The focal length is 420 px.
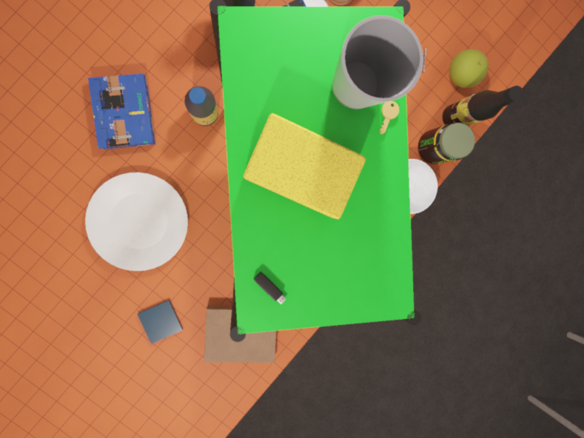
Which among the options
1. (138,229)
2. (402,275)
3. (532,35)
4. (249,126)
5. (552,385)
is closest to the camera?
(249,126)

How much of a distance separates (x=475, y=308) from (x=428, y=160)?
1.357 metres

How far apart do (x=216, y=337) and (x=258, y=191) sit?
575 mm

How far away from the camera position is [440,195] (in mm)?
2005

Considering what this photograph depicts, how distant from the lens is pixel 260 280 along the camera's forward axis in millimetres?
453

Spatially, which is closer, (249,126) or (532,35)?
(249,126)

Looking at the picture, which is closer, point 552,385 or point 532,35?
point 532,35

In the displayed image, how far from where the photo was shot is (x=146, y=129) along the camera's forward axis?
89.2 centimetres

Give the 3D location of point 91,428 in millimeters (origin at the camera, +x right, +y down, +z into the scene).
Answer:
(-455, 474, 943)

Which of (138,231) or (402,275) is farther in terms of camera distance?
(138,231)

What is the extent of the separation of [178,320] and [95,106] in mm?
501

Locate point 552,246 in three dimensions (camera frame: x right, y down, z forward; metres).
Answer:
(1.311, 0.136, 2.093)

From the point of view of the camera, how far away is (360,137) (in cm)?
46.6

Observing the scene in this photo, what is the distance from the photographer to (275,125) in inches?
16.51

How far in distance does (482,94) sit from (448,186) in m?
1.209

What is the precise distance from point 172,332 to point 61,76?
610mm

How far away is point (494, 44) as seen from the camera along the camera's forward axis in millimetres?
1011

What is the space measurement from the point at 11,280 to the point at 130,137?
40.8 cm

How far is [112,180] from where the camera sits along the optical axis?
89.9 centimetres

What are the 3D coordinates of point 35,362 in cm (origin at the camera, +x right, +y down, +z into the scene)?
(-56.7, 31.7, 92.0)

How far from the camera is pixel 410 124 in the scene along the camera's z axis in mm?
996

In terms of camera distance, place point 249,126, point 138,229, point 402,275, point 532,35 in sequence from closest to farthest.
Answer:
point 249,126 → point 402,275 → point 138,229 → point 532,35

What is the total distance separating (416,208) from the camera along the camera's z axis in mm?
985
